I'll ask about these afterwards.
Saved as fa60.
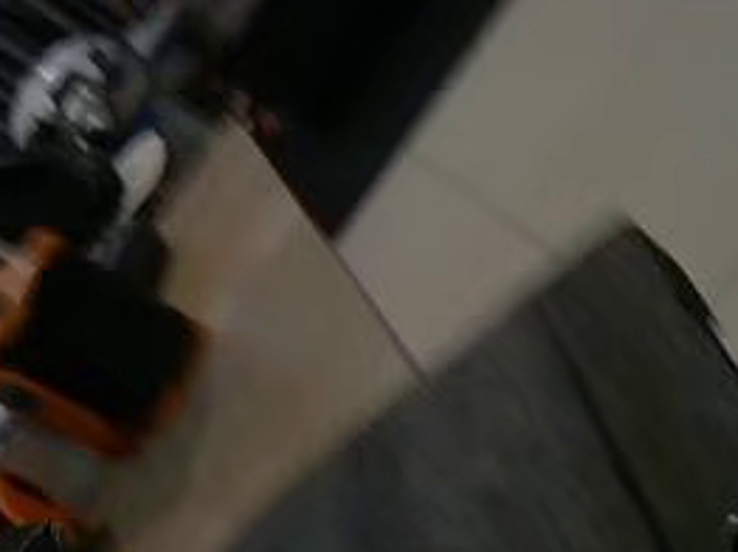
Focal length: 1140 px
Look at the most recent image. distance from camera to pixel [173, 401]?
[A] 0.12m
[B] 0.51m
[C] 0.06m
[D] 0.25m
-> [B] 0.51m
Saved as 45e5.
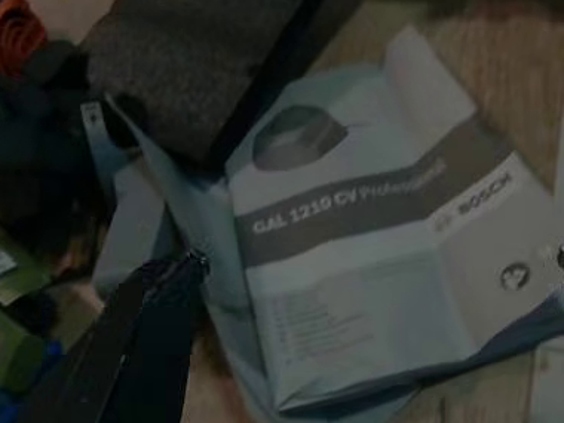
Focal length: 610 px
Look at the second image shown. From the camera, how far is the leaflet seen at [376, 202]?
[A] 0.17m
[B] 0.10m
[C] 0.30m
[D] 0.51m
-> [C] 0.30m
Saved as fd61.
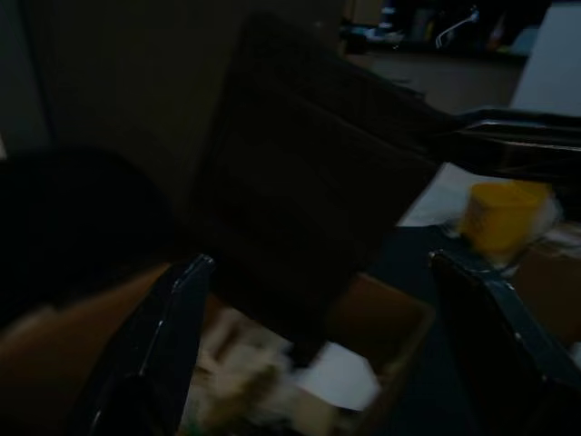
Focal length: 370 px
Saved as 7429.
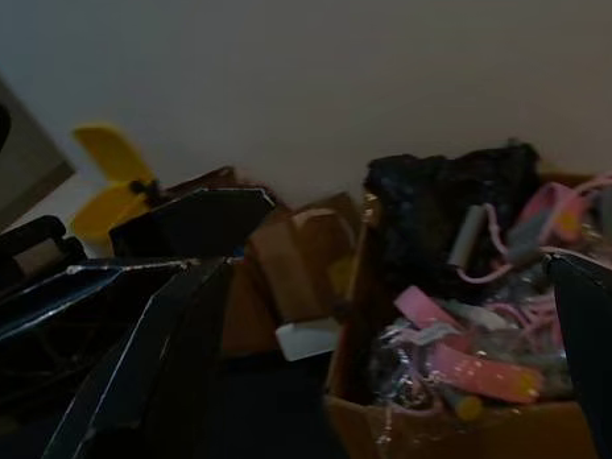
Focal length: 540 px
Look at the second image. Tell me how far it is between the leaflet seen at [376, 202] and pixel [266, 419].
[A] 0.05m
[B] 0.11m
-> [B] 0.11m
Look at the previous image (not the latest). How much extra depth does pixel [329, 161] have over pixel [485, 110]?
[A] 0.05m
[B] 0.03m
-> [A] 0.05m
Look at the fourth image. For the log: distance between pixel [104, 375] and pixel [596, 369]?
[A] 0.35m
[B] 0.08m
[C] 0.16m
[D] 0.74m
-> [B] 0.08m
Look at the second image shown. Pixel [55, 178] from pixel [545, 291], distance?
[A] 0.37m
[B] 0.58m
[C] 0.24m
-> [C] 0.24m
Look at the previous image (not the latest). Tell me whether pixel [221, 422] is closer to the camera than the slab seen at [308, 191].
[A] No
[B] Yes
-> [A] No
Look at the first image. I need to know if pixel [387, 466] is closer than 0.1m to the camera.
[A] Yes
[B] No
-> [B] No
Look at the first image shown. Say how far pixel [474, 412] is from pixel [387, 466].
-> 0.03m
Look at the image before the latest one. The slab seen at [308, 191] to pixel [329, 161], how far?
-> 0.03m
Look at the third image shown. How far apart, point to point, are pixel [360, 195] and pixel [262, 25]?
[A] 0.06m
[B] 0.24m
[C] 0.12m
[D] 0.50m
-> [C] 0.12m
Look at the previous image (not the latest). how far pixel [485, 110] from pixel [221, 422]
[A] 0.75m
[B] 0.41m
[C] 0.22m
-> [B] 0.41m
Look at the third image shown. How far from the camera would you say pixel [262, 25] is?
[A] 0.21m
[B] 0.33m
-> [A] 0.21m
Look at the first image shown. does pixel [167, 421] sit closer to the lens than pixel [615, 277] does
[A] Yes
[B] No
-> [B] No
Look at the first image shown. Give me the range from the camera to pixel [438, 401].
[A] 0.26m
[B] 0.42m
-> [A] 0.26m
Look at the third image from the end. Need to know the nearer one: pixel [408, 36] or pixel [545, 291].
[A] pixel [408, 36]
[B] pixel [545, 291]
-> [B] pixel [545, 291]
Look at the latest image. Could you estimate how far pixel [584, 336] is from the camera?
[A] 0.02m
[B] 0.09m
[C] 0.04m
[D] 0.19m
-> [B] 0.09m
